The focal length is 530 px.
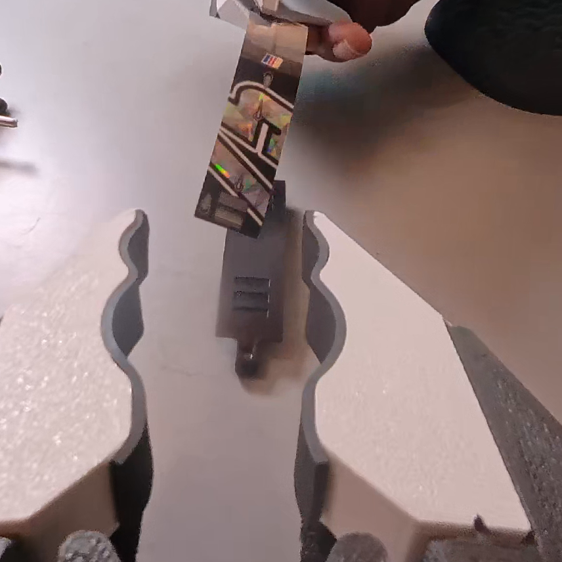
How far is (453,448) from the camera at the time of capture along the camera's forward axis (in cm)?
7.6

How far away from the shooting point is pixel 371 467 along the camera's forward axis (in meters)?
0.072

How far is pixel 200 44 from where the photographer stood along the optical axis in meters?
0.325

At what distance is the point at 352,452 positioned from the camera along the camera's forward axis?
0.241ft

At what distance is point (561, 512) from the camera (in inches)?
2.73

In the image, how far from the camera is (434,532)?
66 millimetres

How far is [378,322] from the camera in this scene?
0.097 m
